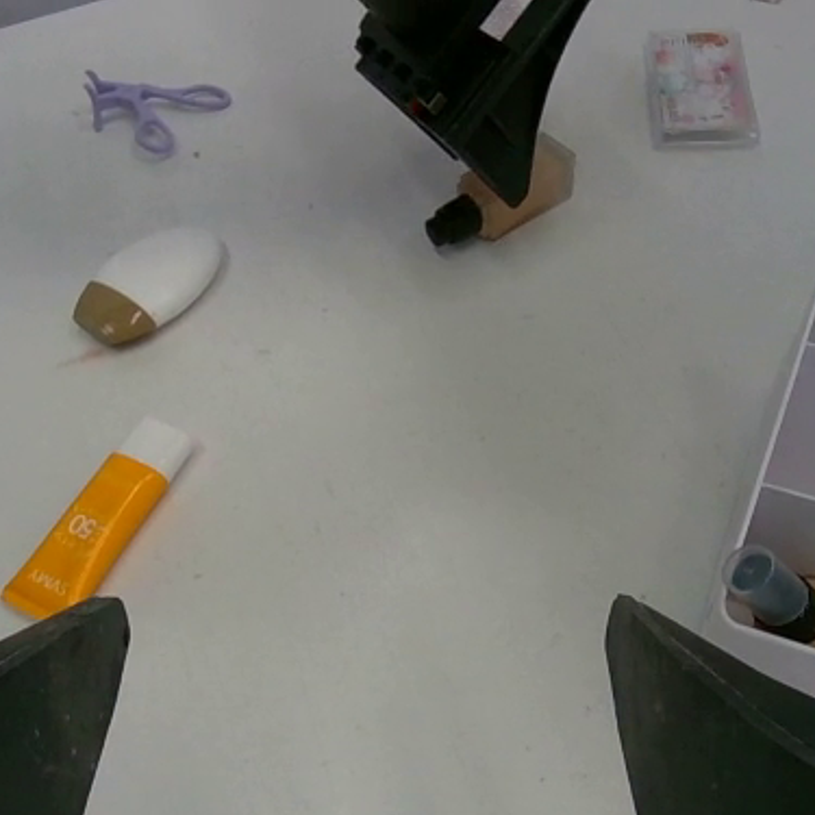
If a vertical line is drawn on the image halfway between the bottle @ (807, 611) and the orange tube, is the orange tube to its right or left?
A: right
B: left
B
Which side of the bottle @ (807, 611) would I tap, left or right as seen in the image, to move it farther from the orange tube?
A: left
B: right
A
